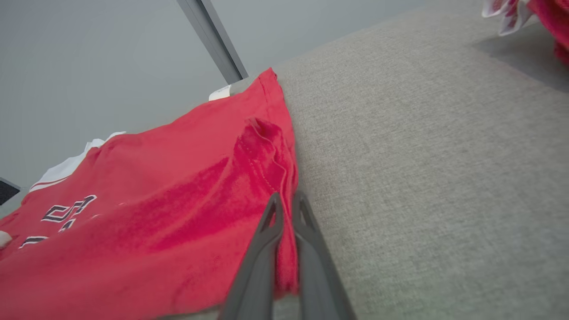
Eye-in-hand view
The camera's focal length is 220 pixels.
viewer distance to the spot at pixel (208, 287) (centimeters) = 10.5
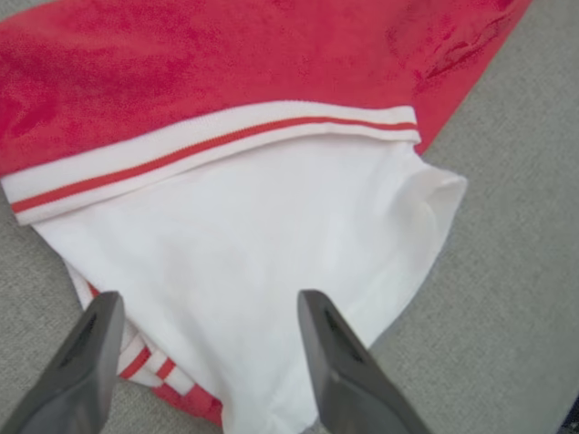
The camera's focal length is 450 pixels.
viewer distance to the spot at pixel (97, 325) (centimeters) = 8.7
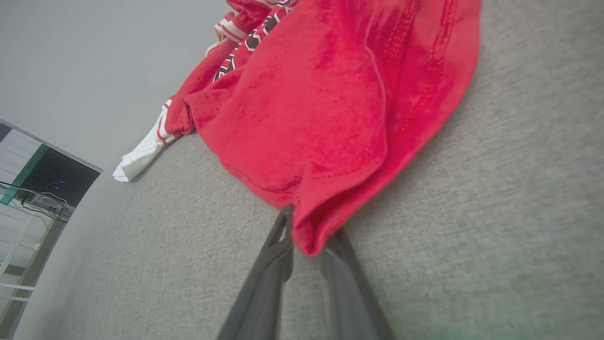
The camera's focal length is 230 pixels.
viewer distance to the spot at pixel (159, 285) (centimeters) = 14.4
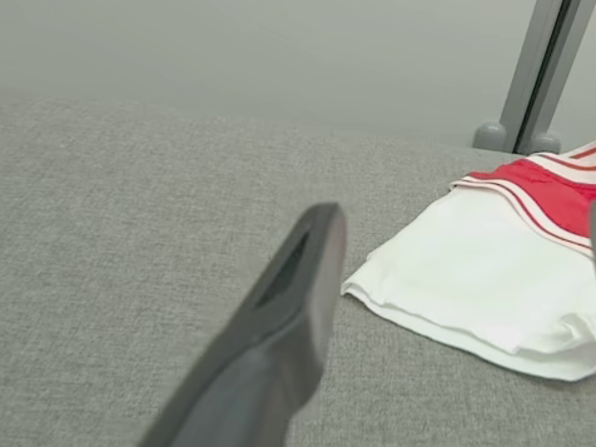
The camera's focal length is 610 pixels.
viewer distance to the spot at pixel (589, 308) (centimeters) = 25.4
